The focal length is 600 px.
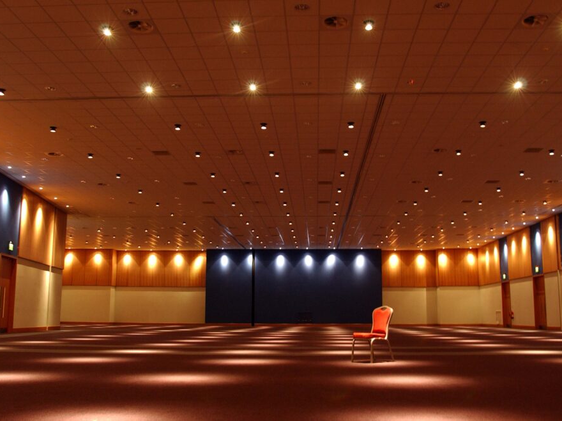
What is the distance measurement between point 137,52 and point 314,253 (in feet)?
95.6

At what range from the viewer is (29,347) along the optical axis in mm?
12786

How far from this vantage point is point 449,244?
36.9 m

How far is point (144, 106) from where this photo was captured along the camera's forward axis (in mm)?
13074

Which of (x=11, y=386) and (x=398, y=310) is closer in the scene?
(x=11, y=386)

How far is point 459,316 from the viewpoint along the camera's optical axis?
38.9 metres

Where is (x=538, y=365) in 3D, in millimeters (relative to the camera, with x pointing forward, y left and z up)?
(8574, -3709, -2238)

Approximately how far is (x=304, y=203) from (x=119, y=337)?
874 cm

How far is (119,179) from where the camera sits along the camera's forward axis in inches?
792

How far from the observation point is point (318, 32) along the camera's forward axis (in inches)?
374

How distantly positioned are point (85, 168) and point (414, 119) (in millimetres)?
10350

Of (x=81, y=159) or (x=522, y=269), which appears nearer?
(x=81, y=159)

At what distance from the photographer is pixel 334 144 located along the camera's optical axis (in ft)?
51.6

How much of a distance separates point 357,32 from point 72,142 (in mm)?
9252

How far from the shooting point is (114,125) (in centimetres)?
1429

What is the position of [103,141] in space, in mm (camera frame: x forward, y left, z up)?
(15644, 4605, 1801)

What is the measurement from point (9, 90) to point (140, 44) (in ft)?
12.7

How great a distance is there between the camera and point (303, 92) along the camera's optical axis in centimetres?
1210

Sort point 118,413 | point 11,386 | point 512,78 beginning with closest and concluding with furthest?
1. point 118,413
2. point 11,386
3. point 512,78

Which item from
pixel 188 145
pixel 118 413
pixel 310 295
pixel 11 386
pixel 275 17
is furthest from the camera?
pixel 310 295

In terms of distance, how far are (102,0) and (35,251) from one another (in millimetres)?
16338

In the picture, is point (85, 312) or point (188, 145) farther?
point (85, 312)

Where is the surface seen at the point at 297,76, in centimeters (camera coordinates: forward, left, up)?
(1132, -32, 253)
